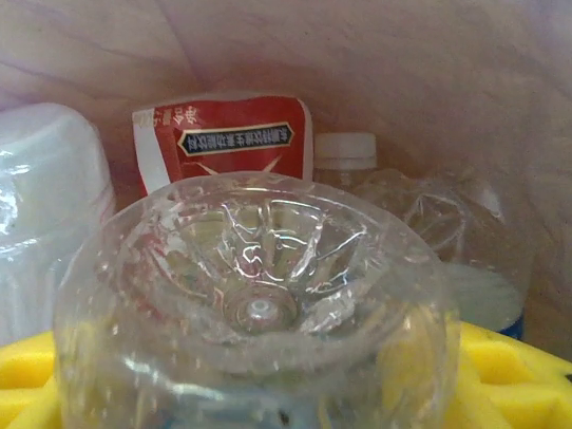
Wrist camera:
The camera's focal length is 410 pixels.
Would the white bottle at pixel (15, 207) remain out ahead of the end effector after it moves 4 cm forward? no
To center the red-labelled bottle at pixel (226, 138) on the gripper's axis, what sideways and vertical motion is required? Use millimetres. Go 8 mm left and 24 mm up.
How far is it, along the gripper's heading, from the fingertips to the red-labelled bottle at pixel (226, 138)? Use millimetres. 62 mm from the fingertips.
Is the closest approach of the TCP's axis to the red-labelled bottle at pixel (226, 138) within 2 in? yes
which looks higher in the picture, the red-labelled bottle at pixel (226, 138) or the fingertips The red-labelled bottle at pixel (226, 138) is higher in the picture.
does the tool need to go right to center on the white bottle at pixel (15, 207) no
